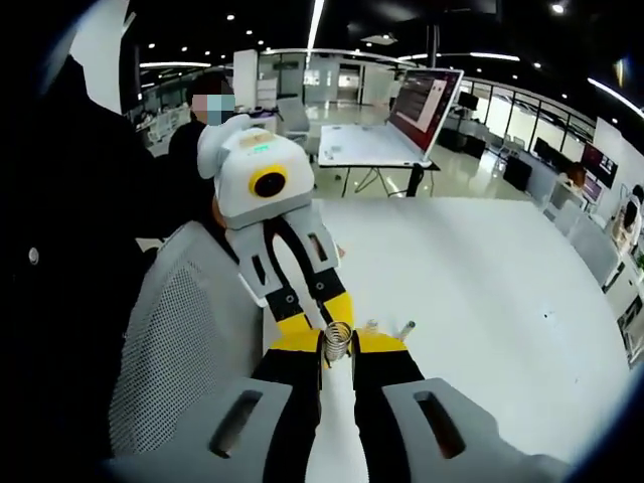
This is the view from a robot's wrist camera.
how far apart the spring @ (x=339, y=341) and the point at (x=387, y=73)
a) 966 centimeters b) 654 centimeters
b)
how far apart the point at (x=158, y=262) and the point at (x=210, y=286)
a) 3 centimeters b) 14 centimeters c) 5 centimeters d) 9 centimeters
d)
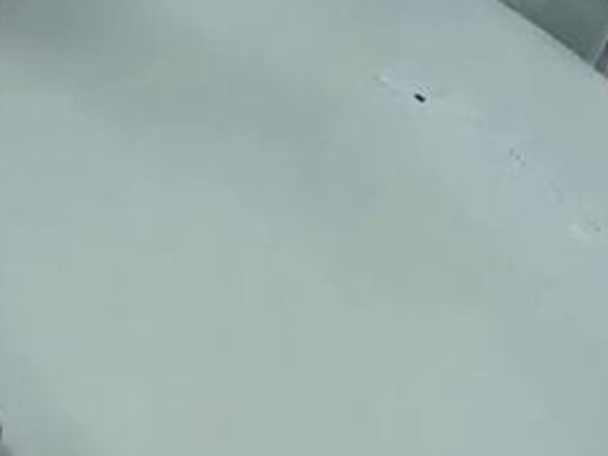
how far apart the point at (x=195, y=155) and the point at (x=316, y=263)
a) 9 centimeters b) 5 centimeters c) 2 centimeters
a)
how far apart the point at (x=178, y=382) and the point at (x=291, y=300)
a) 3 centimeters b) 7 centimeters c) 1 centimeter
b)
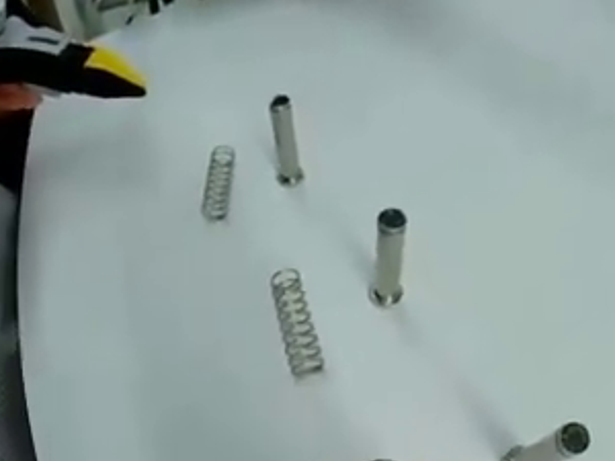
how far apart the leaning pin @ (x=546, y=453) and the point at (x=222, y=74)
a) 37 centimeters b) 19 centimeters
a)
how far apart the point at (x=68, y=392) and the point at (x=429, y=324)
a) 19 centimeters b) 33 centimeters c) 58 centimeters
a)
